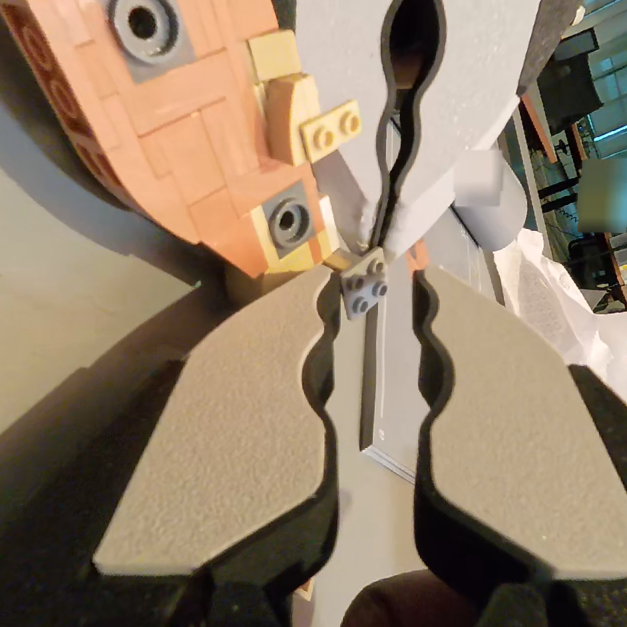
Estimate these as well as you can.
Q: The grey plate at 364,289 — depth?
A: Roughly 0.143 m.
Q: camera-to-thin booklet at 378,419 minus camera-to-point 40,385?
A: Just about 0.082 m.
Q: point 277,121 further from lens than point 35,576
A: Yes.
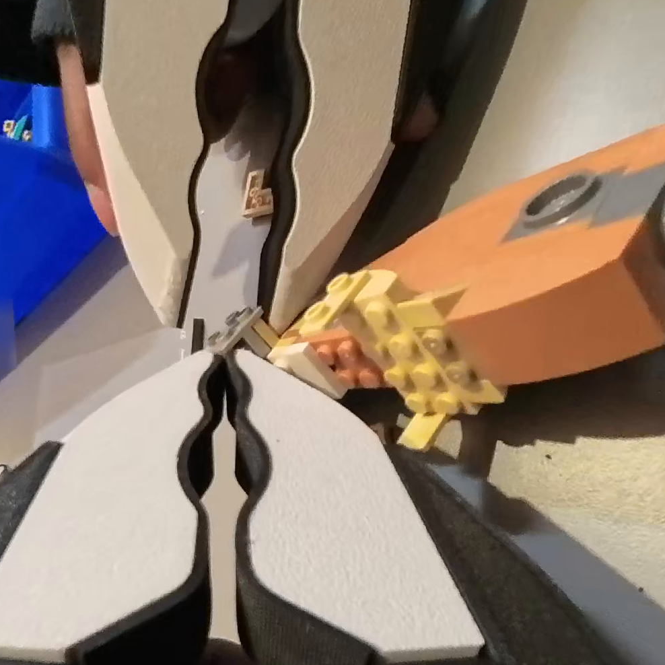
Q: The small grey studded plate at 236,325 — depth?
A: Roughly 0.141 m.
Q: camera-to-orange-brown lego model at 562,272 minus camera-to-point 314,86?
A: Just about -0.048 m.
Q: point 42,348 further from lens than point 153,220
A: Yes.
